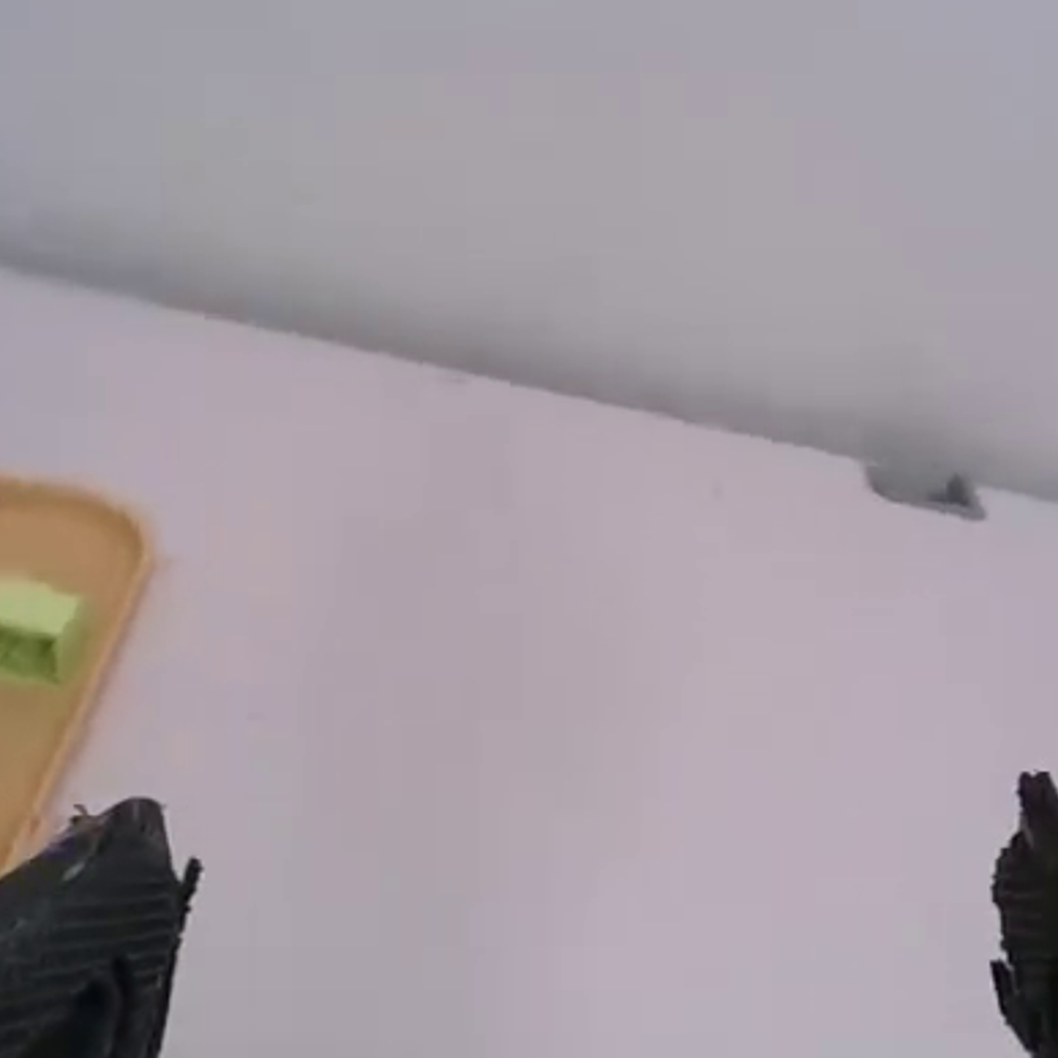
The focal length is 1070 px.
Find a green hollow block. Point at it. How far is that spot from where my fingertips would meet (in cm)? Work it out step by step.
Where the fingertips would meet: pixel (582, 862), depth: about 9.5 cm
Green hollow block: pixel (23, 623), depth: about 34.2 cm
Forward = object depth - fingertip depth = 34.2 - 9.5 = 24.7 cm
Right of the fingertips: about -18.0 cm
Down from the fingertips: about 1.3 cm
Distance = sqrt(forward^2 + right^2 + down^2) = sqrt(24.7^2 + (-18.0)^2 + 1.3^2) = 30.6 cm
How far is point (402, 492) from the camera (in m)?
0.48
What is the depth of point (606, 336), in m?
0.57
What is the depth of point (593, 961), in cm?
34.0
